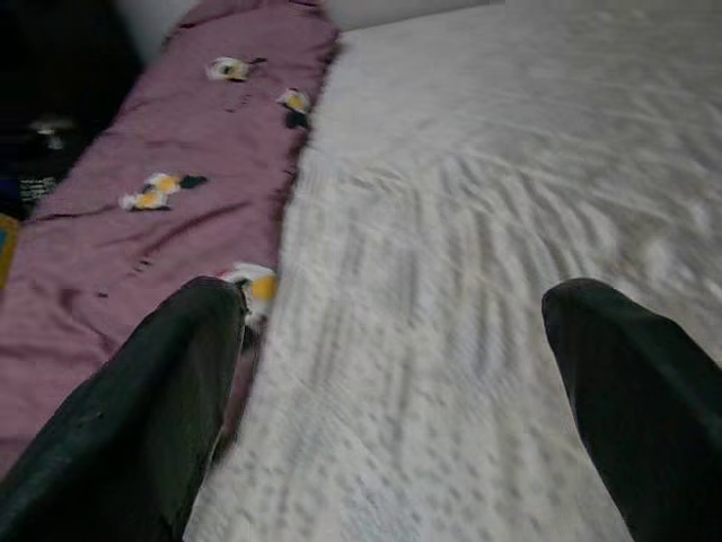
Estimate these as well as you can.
For this image, determine the depth of pixel x=684, y=137. Give it in centimeters. Use a full sentence. Pixel x=684, y=137 has a depth from the camera of 57.2 cm.
Of pixel x=371, y=434 and pixel x=187, y=270, which is a longer way from the camera? Use a full sentence. Comparing pixel x=371, y=434 with pixel x=187, y=270, the object at greater depth is pixel x=187, y=270.
Estimate how far from the lens pixel x=633, y=484 is. Give it in centimeters. Use a full sentence. The photo places pixel x=633, y=484 at a depth of 7.3 cm.
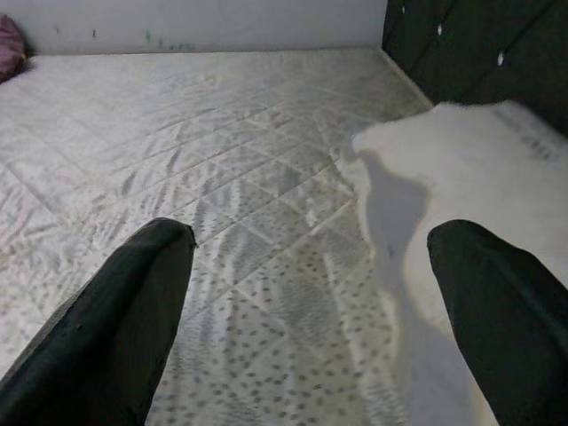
For this image, determine the depth of pixel x=278, y=67. Give it in centimeters. Use a full sentence. Pixel x=278, y=67 has a depth from the camera of 115.7 cm.
Of pixel x=167, y=317 and pixel x=522, y=199, which is a longer way from the camera? Use a full sentence. Comparing pixel x=167, y=317 with pixel x=522, y=199, the object at greater depth is pixel x=522, y=199.
Estimate how far from the lens pixel x=510, y=69 is. Give it in centimeters. Use a full sentence. The photo places pixel x=510, y=69 at a depth of 66.1 cm.
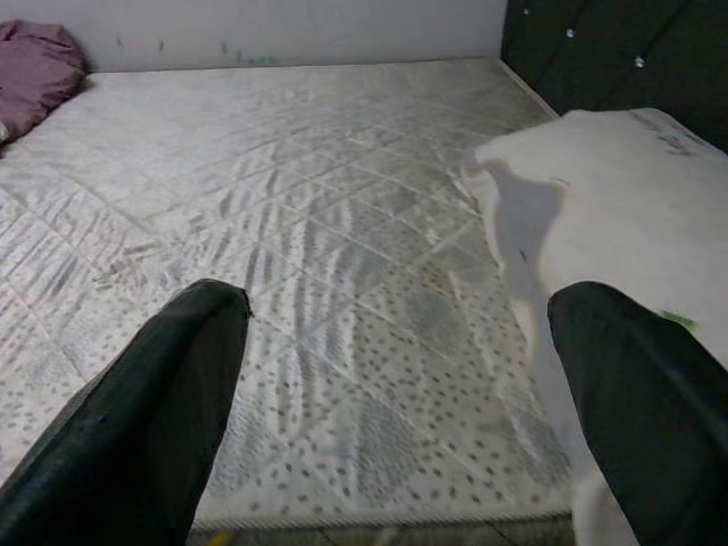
For this image, determine the depth of pixel x=349, y=246. Give it in centimeters. Use a full sentence. Pixel x=349, y=246 has a depth from the camera of 69.0 cm.
Of pixel x=510, y=46 and pixel x=36, y=199, which is a longer way from the camera? Use a full sentence. Comparing pixel x=510, y=46 with pixel x=36, y=199, the object at greater depth is pixel x=510, y=46.
Estimate how far from the lens pixel x=267, y=370 is. Give it in centimeters. Use a full sentence. The photo places pixel x=267, y=370 at a depth of 51.3 cm.
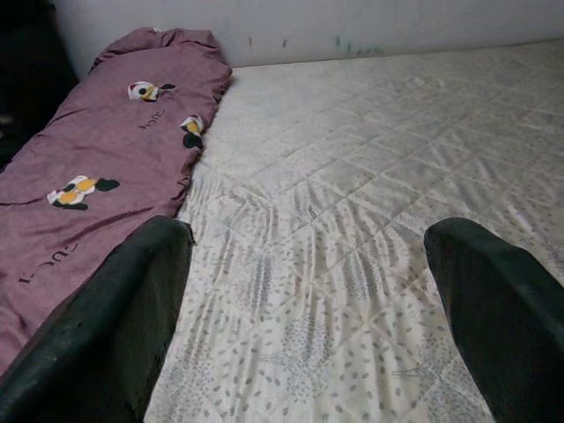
For this image, determine the depth of pixel x=352, y=159. Give it in centimeters. Use a full sentence. Pixel x=352, y=159 has a depth from the camera of 74.1 cm.
Of pixel x=485, y=369 and pixel x=263, y=344, which is a longer way from the camera? Use a full sentence. Comparing pixel x=485, y=369 with pixel x=263, y=344, the object at greater depth is pixel x=263, y=344.
Estimate how far from the lens pixel x=444, y=352 is. Give it in centimeters. Use a full sentence. The photo places pixel x=444, y=352 at a depth of 40.7 cm.
